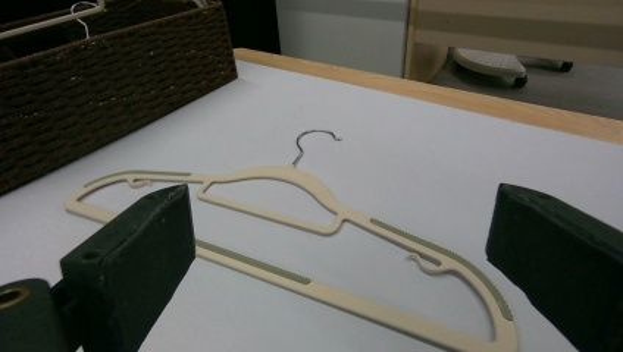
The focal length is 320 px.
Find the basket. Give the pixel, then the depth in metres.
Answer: [110, 66], 0.390 m
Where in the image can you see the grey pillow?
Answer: not visible
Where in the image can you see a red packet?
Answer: not in frame
